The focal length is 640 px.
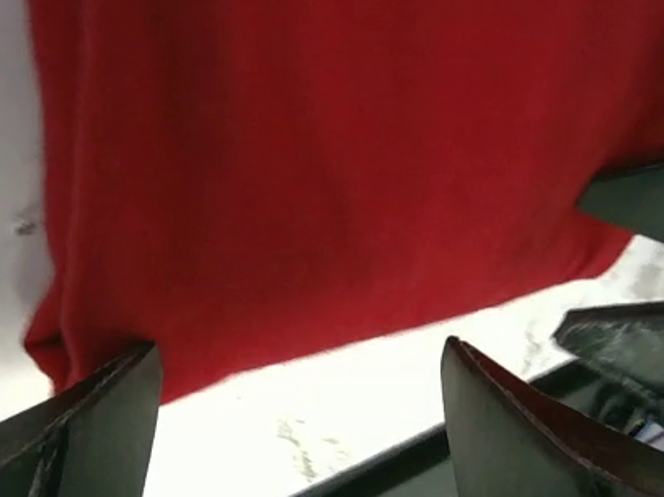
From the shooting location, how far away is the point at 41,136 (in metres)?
0.136

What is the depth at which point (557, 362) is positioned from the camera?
14.95 inches

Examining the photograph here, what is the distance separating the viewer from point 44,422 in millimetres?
93

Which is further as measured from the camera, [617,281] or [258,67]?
[617,281]

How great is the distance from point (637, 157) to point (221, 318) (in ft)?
0.600

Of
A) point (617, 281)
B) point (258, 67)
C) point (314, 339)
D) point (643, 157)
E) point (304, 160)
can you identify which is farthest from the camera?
point (617, 281)

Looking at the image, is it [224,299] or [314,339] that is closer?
[224,299]

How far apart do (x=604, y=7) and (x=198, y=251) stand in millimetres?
145

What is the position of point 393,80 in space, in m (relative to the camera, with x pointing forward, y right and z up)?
(0.170, 0.016, 0.044)

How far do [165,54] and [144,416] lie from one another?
7.6 centimetres

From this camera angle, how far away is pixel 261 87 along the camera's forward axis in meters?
0.147

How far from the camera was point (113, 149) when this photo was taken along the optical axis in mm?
132

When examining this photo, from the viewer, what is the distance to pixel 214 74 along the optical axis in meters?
0.139

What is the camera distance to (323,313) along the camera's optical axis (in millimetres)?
201

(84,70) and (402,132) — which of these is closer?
(84,70)

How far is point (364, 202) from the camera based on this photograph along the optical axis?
0.186 metres

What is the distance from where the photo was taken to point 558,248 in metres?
0.267

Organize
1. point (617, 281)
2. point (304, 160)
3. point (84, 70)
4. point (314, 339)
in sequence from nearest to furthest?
point (84, 70), point (304, 160), point (314, 339), point (617, 281)

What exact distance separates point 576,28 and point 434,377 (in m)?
0.164

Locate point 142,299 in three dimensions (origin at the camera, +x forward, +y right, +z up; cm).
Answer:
(15.2, -4.6, -1.2)

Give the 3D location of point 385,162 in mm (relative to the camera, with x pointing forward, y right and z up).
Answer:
(183, 15, 24)

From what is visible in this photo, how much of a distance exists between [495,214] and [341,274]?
0.215 ft

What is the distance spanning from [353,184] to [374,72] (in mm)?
31
